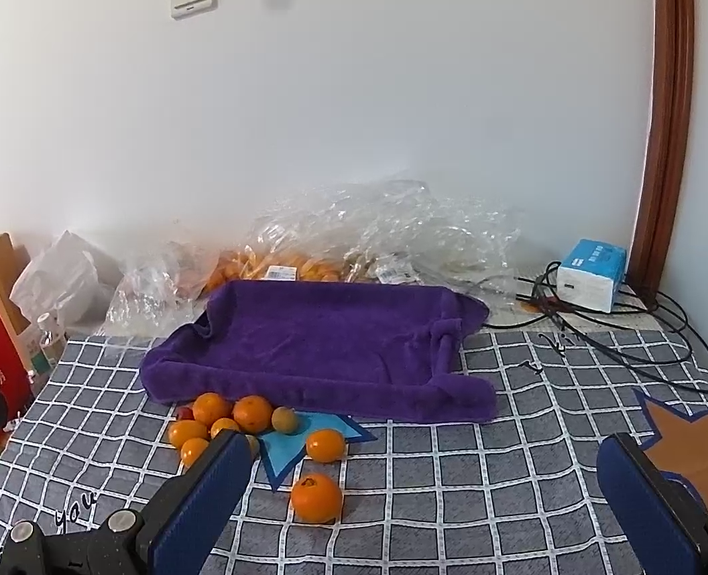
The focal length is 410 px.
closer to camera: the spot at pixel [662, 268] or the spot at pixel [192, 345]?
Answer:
spot at pixel [192, 345]
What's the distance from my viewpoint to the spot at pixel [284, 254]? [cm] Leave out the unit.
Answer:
66.7
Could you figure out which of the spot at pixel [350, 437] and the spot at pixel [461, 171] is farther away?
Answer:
spot at pixel [461, 171]
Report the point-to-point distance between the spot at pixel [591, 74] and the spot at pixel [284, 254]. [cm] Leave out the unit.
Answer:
58.7
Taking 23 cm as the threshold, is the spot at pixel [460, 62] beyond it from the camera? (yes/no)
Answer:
yes
